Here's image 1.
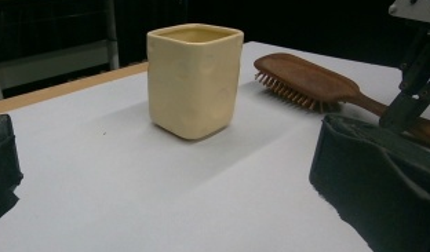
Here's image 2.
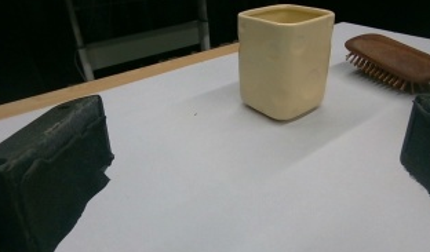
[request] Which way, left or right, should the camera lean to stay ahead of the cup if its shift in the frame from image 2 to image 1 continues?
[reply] left
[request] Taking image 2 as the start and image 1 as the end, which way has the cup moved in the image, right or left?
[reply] left
